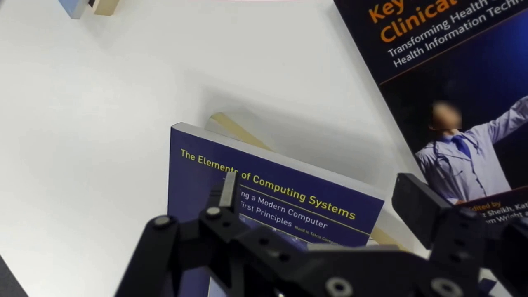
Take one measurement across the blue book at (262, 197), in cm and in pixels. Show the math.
Physical span ~ 20.0 cm
Endpoints: (169, 168), (370, 232)
Apparent span = sqrt((370 - 169)**2 + (232 - 168)**2) = 211 px
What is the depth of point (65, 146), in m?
0.423
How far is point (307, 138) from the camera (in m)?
0.265
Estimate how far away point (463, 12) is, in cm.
18.4
